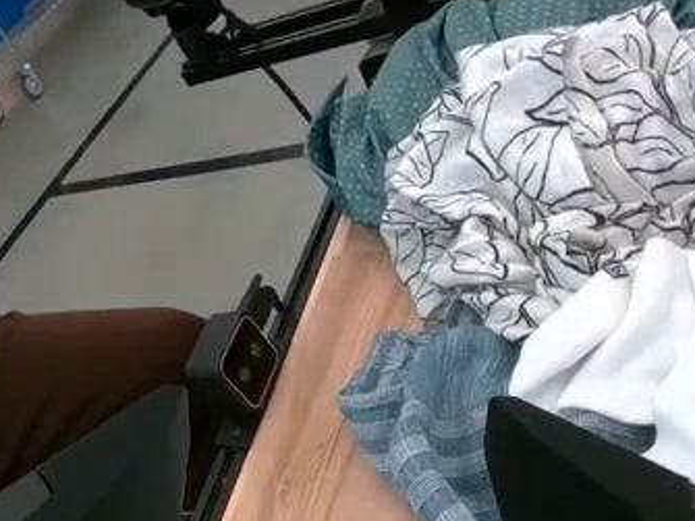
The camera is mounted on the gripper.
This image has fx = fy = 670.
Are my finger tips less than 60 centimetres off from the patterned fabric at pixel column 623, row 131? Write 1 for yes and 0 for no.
1
